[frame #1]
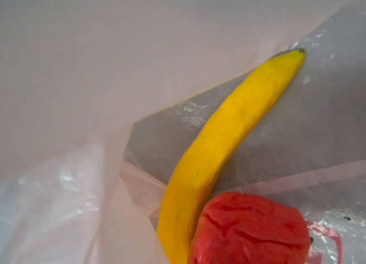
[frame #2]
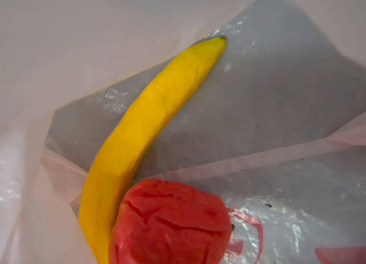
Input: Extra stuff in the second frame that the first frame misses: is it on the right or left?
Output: right
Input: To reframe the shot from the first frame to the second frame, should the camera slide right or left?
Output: right
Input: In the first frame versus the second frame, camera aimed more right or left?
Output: left
